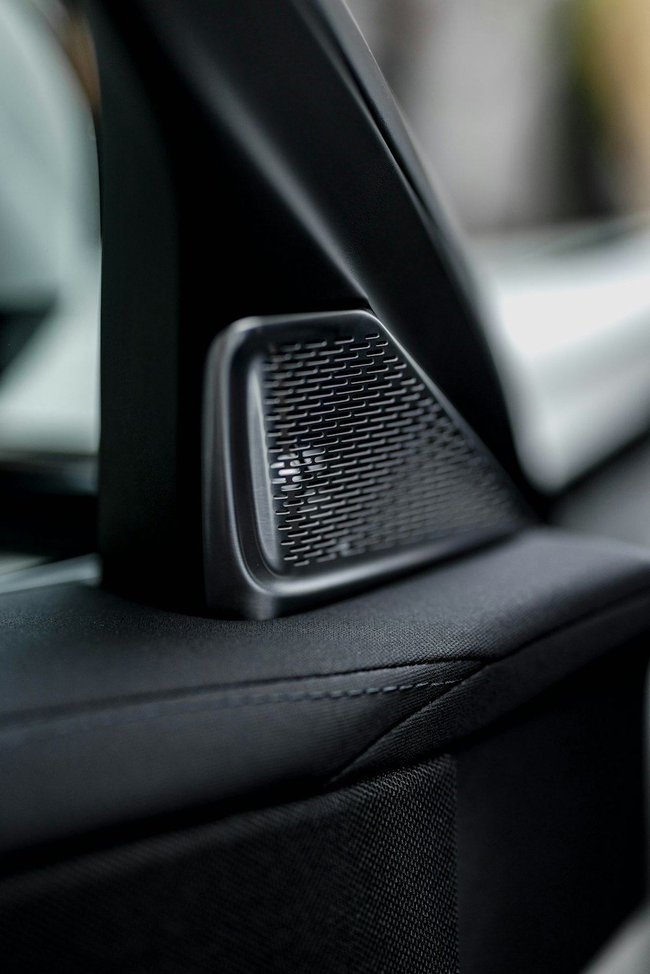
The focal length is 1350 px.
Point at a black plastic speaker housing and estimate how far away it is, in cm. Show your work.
Pixel: (331, 466)
Edge pixels: (206, 413), (507, 533)
Size in the image = sqrt((507 - 206)^2 + (533 - 413)^2) = 324 px
True size ≈ 10.5 cm
Distance from the camera = focal length * true size / size in the image = 1350 * 10.5 / 324 = 43.8 cm
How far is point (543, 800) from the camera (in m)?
0.460
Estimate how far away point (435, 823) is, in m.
0.412
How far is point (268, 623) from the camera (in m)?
0.423
